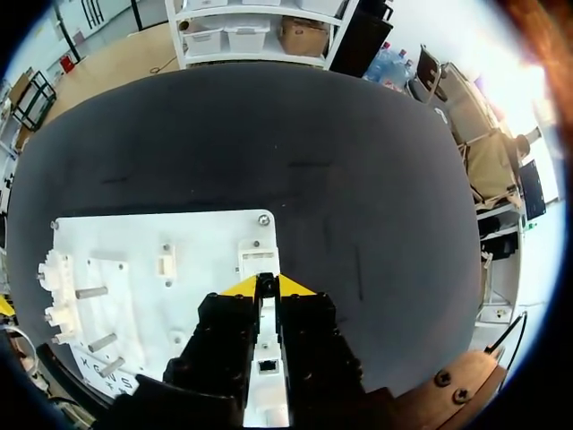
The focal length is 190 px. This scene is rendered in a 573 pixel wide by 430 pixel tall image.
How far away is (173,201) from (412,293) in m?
0.278

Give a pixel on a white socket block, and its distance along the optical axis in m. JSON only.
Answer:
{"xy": [258, 258], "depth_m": 0.132}

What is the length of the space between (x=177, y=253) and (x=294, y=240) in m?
0.101

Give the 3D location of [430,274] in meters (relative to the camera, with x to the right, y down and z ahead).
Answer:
(0.202, 0.085, 0.175)

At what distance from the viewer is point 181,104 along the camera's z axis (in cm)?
18.3

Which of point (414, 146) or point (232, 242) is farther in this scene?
point (414, 146)

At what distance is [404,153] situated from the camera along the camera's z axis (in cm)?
21.3

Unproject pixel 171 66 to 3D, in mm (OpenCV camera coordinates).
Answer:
(-829, -1134, 1009)

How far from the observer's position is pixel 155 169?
16.0 centimetres

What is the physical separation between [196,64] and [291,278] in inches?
60.50

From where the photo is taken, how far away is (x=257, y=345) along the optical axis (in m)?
0.131

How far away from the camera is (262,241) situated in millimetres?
153

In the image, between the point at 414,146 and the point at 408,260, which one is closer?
the point at 408,260

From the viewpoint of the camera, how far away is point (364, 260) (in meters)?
0.167

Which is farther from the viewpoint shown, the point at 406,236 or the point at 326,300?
the point at 406,236

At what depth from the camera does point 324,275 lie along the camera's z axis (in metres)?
0.159

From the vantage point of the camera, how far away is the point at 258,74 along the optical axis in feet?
0.689

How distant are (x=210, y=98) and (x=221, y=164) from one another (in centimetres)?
9.5
